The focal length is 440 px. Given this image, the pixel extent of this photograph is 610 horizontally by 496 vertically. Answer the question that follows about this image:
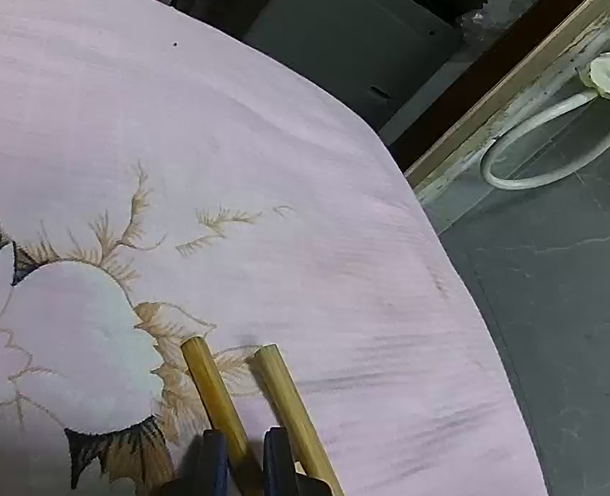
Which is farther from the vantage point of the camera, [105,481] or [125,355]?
[125,355]

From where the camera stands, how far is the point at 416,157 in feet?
2.901

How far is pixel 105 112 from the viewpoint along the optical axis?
16.4 cm

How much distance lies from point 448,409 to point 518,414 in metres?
0.075

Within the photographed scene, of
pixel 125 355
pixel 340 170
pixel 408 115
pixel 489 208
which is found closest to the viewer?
pixel 125 355

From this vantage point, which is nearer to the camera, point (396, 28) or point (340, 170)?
point (340, 170)

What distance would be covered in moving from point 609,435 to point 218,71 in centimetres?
72.0

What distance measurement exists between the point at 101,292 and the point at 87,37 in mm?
153

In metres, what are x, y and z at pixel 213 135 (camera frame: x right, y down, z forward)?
(-0.041, -0.054, 0.201)

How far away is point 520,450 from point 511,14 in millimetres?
1076

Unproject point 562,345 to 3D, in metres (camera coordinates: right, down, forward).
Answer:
(0.450, 0.143, 0.659)

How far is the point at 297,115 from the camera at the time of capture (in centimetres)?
28.1

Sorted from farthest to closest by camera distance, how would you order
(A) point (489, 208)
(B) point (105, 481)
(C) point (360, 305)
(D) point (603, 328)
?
(A) point (489, 208) → (D) point (603, 328) → (C) point (360, 305) → (B) point (105, 481)

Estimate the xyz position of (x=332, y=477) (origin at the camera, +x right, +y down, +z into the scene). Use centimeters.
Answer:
(1.0, 6.8, 12.1)

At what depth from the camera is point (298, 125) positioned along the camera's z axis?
0.272 meters

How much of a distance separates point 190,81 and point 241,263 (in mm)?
118

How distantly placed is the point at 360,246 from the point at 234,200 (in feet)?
0.241

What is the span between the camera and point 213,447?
0.327 feet

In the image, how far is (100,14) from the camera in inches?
8.34

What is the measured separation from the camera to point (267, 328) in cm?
14.9

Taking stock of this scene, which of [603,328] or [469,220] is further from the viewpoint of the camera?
[469,220]

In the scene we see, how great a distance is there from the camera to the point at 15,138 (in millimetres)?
127

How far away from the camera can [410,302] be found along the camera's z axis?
220 millimetres
